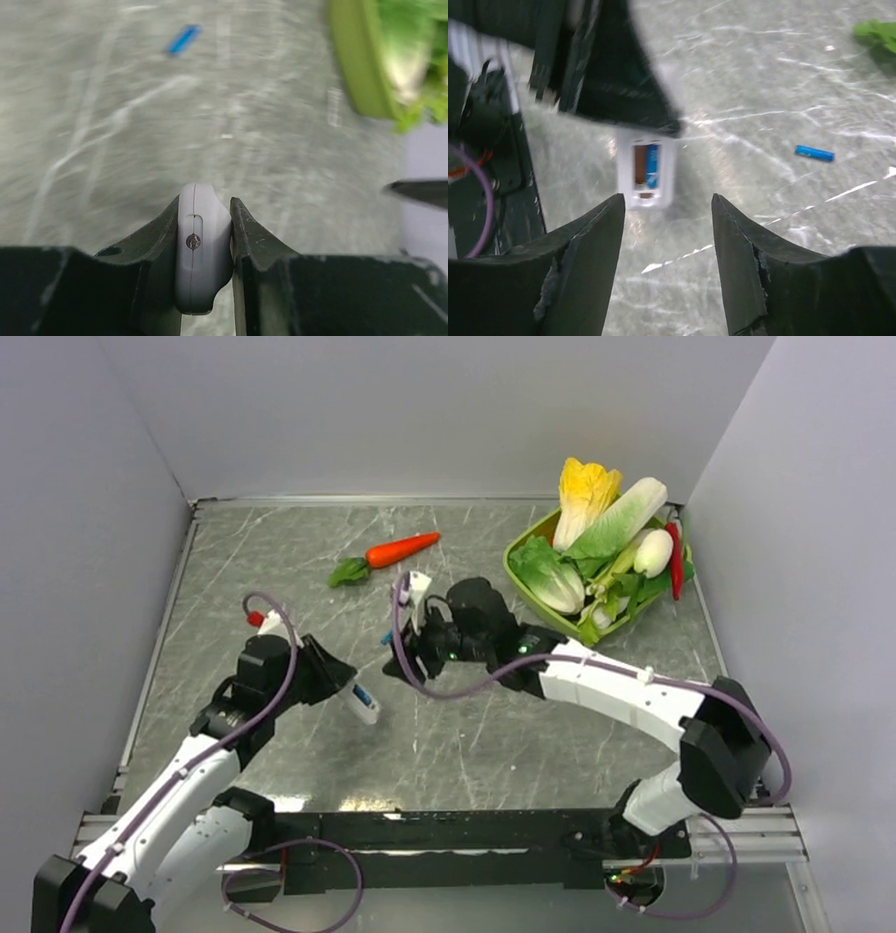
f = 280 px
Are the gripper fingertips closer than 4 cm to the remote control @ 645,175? no
